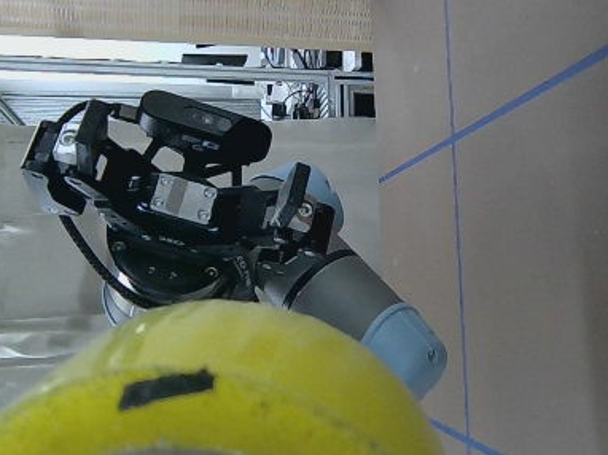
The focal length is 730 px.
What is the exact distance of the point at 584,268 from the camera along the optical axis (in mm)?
661

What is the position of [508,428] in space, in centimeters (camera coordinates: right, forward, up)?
(23.6, 84.0, -23.2)

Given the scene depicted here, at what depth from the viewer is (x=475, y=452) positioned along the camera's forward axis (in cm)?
93.9

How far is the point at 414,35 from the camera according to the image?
3.750 feet

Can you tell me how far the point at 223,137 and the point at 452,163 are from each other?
0.575 meters

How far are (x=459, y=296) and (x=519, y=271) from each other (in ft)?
0.632

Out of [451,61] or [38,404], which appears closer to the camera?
[38,404]

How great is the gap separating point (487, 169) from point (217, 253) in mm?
523

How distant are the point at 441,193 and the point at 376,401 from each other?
924 millimetres

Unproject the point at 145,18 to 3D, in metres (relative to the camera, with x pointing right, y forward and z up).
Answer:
(-0.382, 1.795, 0.507)

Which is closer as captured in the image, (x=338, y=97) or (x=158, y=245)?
(x=158, y=245)

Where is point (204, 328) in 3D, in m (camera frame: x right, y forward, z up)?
(-0.019, 0.147, -0.020)

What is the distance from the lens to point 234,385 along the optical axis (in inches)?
5.06

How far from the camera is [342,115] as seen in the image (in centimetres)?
202.9

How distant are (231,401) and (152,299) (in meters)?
0.346

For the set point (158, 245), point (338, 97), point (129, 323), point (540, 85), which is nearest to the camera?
point (129, 323)

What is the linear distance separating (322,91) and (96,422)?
6.545ft

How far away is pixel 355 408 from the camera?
13.4 centimetres

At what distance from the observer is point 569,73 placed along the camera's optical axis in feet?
2.226

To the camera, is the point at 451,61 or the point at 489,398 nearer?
the point at 489,398

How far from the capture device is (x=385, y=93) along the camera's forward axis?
132.2 centimetres

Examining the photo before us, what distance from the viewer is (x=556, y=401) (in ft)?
2.377

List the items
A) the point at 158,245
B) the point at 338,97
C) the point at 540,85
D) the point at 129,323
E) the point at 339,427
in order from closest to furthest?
1. the point at 339,427
2. the point at 129,323
3. the point at 158,245
4. the point at 540,85
5. the point at 338,97
